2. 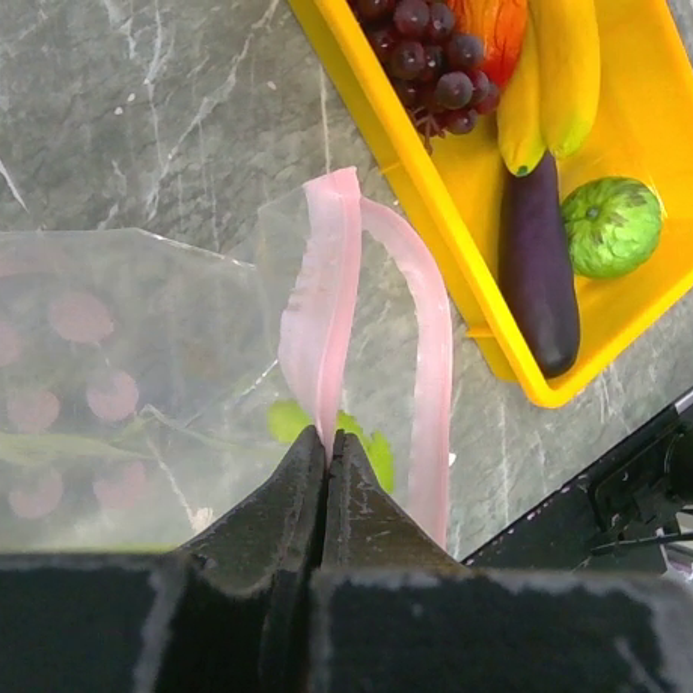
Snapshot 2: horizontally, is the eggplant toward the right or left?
Right
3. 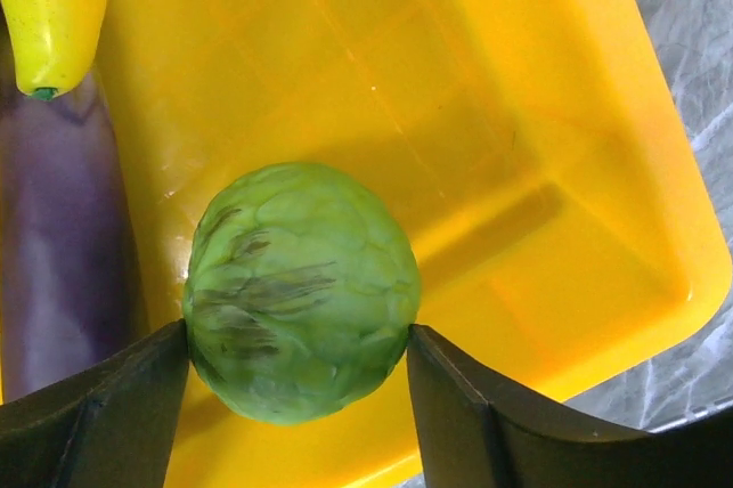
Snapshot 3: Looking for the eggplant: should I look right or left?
Left
